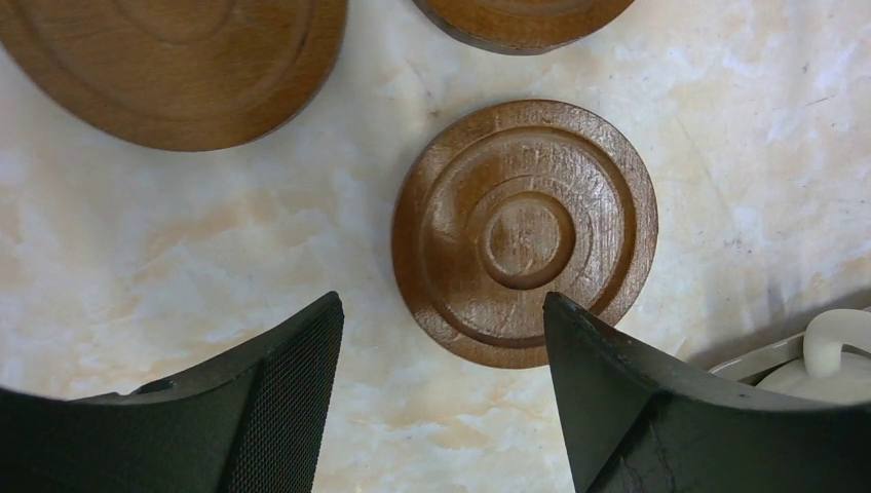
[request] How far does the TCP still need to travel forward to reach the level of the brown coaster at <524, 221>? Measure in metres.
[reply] The brown coaster at <524, 221>: 0.042 m.
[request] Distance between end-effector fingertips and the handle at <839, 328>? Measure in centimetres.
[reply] It measures 17.0 cm.
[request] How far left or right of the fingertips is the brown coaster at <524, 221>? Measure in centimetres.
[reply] 3.3 cm to the right or so.
